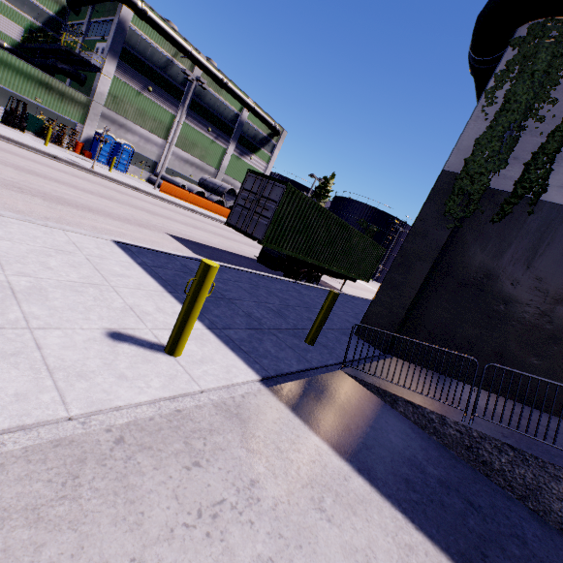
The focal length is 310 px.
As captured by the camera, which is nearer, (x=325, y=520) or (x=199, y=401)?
(x=325, y=520)

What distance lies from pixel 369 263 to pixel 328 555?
58.4 ft

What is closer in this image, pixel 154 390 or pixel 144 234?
pixel 154 390

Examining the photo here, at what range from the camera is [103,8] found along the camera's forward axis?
30.7 m

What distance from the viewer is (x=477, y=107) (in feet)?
25.6

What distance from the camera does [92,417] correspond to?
239 centimetres

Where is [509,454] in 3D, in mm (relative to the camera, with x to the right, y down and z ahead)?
(3115, 2377, 4270)

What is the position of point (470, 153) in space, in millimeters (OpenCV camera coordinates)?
(4657, -3159, 7743)

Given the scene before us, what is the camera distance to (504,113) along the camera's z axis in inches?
289

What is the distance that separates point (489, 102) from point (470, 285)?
4.45 m

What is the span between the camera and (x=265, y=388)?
3.98 meters

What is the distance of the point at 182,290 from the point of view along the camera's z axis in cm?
594

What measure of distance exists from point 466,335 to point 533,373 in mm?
1457

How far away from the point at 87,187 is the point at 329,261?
11.8 meters

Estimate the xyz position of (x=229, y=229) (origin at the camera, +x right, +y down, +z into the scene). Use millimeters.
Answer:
(-4533, -4496, 26623)

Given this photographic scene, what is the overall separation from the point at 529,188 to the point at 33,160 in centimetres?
1920

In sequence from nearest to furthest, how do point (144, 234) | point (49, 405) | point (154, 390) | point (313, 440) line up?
1. point (49, 405)
2. point (154, 390)
3. point (313, 440)
4. point (144, 234)

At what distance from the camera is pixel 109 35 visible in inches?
1116

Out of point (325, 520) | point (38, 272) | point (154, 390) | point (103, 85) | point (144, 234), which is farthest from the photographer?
point (103, 85)

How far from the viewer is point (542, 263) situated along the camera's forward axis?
708 cm

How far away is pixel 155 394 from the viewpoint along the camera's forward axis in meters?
2.88

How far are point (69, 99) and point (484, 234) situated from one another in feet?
115

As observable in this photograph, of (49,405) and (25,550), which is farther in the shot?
(49,405)
